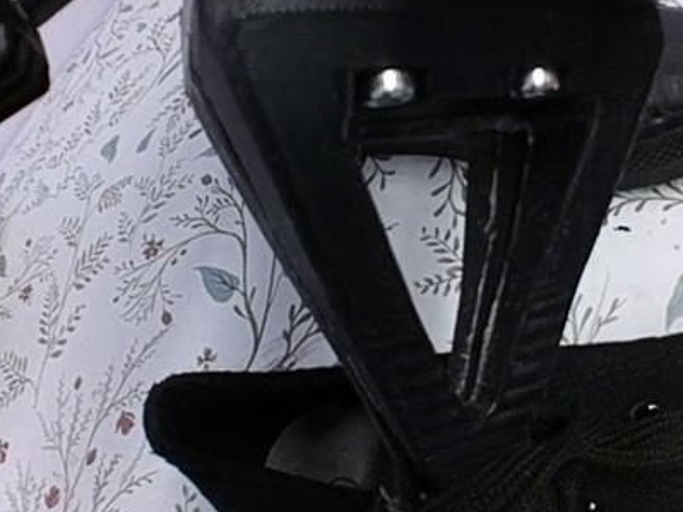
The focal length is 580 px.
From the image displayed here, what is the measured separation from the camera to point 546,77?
0.226 ft

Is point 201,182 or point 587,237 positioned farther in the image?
point 201,182

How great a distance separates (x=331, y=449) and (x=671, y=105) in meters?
0.150

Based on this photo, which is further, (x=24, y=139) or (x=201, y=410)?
(x=24, y=139)

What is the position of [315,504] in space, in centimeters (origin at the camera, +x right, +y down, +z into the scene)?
(-0.7, 5.7, 12.8)

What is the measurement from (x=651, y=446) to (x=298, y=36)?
9.3cm

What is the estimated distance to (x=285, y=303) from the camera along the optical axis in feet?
0.778

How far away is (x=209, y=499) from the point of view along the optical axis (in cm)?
14.0

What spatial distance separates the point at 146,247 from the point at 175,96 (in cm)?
13.8

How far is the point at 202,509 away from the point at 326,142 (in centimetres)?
18.0

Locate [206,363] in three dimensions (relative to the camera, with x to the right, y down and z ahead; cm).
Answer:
(-5.7, 4.5, 23.8)

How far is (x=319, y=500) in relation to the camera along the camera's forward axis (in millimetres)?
127

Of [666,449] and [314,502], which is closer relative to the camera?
[666,449]

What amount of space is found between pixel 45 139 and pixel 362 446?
43.9cm

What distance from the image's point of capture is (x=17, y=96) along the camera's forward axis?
6.9cm

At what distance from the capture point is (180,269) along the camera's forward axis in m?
0.279

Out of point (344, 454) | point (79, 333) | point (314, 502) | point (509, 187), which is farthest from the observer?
point (79, 333)

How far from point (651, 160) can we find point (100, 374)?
25.4 cm

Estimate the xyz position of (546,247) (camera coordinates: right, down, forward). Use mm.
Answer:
(30, -1, 82)

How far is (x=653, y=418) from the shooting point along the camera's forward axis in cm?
9.8

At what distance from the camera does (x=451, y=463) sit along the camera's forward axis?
8.4 cm

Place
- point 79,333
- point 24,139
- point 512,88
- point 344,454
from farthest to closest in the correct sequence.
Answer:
point 24,139
point 79,333
point 344,454
point 512,88

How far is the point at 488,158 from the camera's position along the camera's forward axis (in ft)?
0.316
